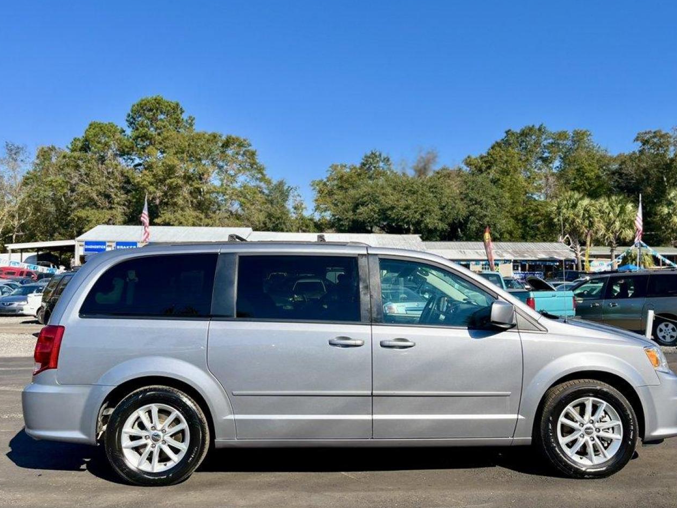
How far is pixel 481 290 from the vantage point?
535 cm

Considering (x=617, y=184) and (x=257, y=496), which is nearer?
(x=257, y=496)

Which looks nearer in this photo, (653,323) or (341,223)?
(653,323)

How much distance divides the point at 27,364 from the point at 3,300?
1601 cm

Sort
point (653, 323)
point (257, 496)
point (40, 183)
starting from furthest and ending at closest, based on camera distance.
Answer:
point (40, 183), point (653, 323), point (257, 496)

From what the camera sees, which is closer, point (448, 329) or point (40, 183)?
point (448, 329)

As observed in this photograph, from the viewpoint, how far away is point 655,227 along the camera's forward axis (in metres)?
67.4

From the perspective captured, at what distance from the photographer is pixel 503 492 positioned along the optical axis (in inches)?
193

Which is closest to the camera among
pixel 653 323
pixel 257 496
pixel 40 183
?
pixel 257 496

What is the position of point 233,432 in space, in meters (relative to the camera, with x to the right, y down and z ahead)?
(-0.81, 1.38, 5.08)

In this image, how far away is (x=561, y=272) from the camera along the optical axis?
5460 cm

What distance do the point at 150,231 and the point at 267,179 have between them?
20475 mm

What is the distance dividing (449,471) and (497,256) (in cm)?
4935

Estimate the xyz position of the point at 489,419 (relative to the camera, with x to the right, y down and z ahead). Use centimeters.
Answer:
(118, 129, 511)

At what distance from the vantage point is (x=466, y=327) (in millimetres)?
5194

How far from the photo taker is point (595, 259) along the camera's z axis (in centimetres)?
6495

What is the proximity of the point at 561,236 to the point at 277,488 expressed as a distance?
54.3 meters

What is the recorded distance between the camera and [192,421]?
5068 mm

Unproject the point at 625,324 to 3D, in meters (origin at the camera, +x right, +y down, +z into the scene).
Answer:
(6.29, 1.54, 14.27)

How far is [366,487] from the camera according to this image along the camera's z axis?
5.11 metres

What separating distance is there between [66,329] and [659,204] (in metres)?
66.5

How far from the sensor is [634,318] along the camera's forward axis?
14213 mm

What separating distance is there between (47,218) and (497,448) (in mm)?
68168
